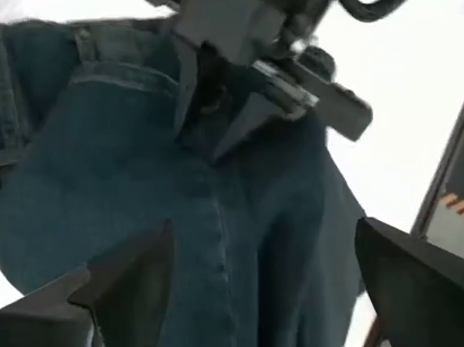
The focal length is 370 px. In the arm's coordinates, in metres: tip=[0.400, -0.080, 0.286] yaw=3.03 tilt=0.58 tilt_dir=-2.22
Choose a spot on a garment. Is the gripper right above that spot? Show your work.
Garment: pixel (75, 155)
Spot straight below the gripper: (153, 227)
Gap right in the image: about -0.073 m
Gap up in the image: about 0.056 m
Image right, in the arm's axes = (cos(yaw), sin(yaw)) = (cos(3.03), sin(3.03)) = (-0.994, 0.111)
Image up, in the arm's axes = (-sin(yaw), cos(yaw)) = (-0.111, -0.994)
Move = gap right * image right + gap up * image up = -0.073 * (-0.994, 0.111) + 0.056 * (-0.111, -0.994) = (0.066, -0.064) m
New position = tip + move = (0.400, -0.080) + (0.066, -0.064) = (0.466, -0.144) m
Length of the move = sqrt(0.066^2 + (-0.064)^2) = 0.092 m
Lined up (within 0.02 m)? 0.092 >= 0.02, so no
